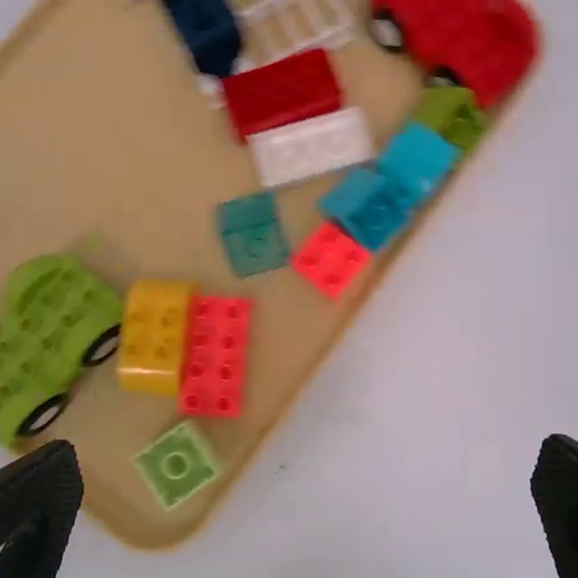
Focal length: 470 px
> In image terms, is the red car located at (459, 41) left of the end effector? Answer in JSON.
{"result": false}
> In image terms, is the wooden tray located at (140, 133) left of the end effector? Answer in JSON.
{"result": true}
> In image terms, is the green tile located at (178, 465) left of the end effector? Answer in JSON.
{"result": true}
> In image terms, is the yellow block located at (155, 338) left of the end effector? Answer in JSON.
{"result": true}
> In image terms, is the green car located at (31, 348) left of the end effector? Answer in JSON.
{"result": true}
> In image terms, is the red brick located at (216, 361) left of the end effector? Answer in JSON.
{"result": true}
